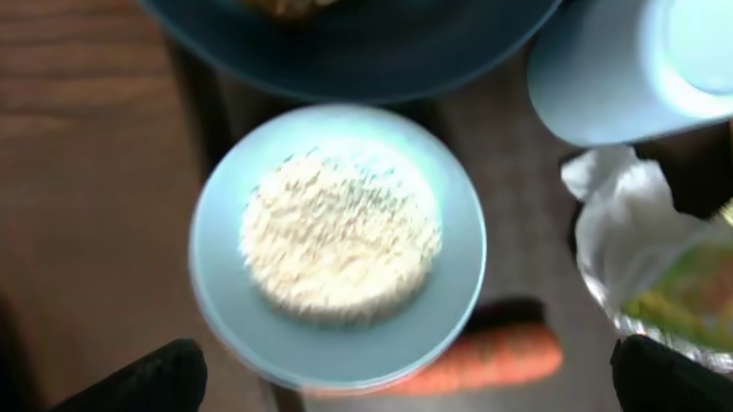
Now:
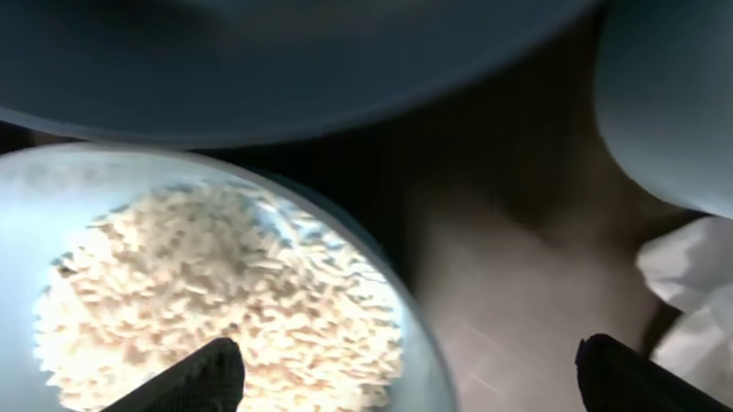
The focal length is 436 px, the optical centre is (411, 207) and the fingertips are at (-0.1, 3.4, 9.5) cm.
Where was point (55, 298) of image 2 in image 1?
[251, 210]
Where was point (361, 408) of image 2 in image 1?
[419, 273]
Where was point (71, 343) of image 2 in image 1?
[261, 235]
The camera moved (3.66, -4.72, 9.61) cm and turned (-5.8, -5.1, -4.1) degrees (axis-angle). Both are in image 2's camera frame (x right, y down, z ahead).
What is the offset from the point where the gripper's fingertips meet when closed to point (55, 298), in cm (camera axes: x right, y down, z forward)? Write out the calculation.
Same point in image 1: (251, 210)
Lens distortion: small
With the camera's turn undone = (251, 210) rotated by (5.8, 5.1, 4.1) degrees = (295, 156)
Parallax in x = 295 − 55 = 240 px
Pixels from centre = 295 − 411 = -116 px
Depth = (focal length × move right − pixels from centre × move ahead) ÷ parallax = (436 × 3.66 − (-116) × 9.61) ÷ 240 = (1595.76 − (-1114.76)) ÷ 240 = 2710.52 ÷ 240 = 11.3 cm
Right of the camera ≈ -9.4 cm
Down from the camera ≈ 2.4 cm
From the fingertips = (right, down, depth) − fingertips = (-9.4, 2.4, 11.3) − (-0.1, 3.4, 9.5) = (-9.3, -1.0, 1.8) cm
Between the fingers? no
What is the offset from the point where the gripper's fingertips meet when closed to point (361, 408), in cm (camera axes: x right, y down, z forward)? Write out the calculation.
Same point in image 1: (419, 273)
Lens distortion: small
With the camera's turn undone = (419, 273) rotated by (5.8, 5.1, 4.1) degrees = (455, 230)
Parallax in y = 230 − 408 = -178 px
Pixels from centre = 230 − 207 = 23 px
Depth = (focal length × move down − pixels from centre × move ahead) ÷ parallax = (436 × (-4.72) − 23 × 9.61) ÷ (-178) = (-2057.92 − 221.03) ÷ (-178) = -2278.95 ÷ (-178) = 12.8 cm
Right of the camera = (x − centre x) × depth ÷ focal length = (361 − 411) × 12.8 ÷ 436 = -1.5 cm
Down from the camera = (y − centre y) × depth ÷ focal length = (408 − 207) × 12.8 ÷ 436 = 5.9 cm
From the fingertips = (right, down, depth) − fingertips = (-1.5, 5.9, 12.8) − (-0.1, 3.4, 9.5) = (-1.4, 2.5, 3.3) cm
Between the fingers? no
